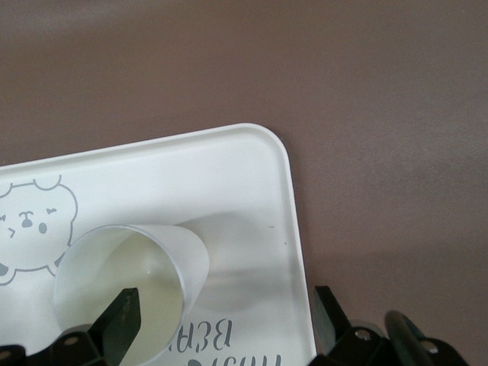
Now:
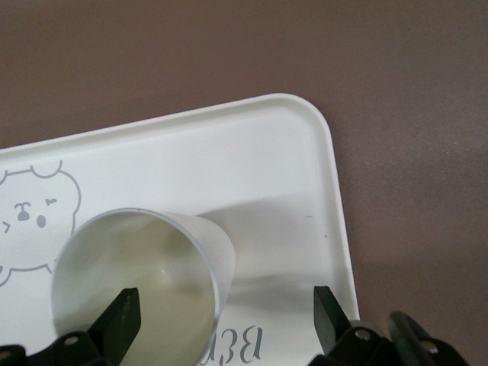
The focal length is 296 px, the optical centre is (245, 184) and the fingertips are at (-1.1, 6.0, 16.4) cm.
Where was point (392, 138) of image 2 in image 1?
[341, 161]
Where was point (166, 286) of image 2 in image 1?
[152, 284]
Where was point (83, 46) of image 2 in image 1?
[80, 75]
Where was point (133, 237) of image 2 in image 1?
[122, 244]
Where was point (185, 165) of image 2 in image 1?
[167, 181]
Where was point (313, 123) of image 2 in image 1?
[275, 149]
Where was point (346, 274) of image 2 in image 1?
[301, 275]
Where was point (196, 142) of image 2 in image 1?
[177, 162]
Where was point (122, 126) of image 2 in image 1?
[114, 147]
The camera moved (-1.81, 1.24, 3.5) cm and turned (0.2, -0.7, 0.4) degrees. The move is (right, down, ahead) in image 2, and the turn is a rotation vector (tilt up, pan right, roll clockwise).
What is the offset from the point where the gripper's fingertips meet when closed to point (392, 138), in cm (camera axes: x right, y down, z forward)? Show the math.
Same point in image 1: (341, 161)
Lens distortion: small
Corrected for the turn = (341, 161) rotated by (-0.2, 0.7, -0.4) degrees = (345, 161)
Parallax in x = 345 - 392 = -47 px
Pixels from centre = 345 - 245 = 100 px
Depth = (focal length · move right - pixels from centre · move ahead) / parallax = (296 · (-1.81) - 100 · 3.5) / (-47) = (-535.76 - 350) / (-47) = -885.76 / (-47) = 18.8 cm
Right of the camera = (x - centre x) · depth / focal length = (392 - 245) · 18.8 / 296 = 9.3 cm
Down from the camera = (y - centre y) · depth / focal length = (138 - 184) · 18.8 / 296 = -2.9 cm
Offset = (right, down, depth) - fingertips = (9.3, -2.9, 18.8) - (-1.1, 6.0, 16.4) = (10.4, -8.9, 2.4) cm
Would the fingertips close on that exact spot? no
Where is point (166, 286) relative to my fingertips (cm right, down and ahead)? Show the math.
Same point in image 1: (152, 284)
Lens distortion: small
Corrected for the turn = (152, 284) rotated by (-0.2, 0.7, -0.4) degrees = (157, 285)
Parallax in x = 157 - 166 = -9 px, too small to triangulate
Depth ≈ 19.7 cm
Right of the camera = (x - centre x) · depth / focal length = (166 - 245) · 19.7 / 296 = -5.3 cm
Down from the camera = (y - centre y) · depth / focal length = (286 - 184) · 19.7 / 296 = 6.8 cm
Offset = (right, down, depth) - fingertips = (-5.3, 6.8, 19.7) - (-1.1, 6.0, 16.4) = (-4.2, 0.8, 3.3) cm
Would the fingertips close on that exact spot? no
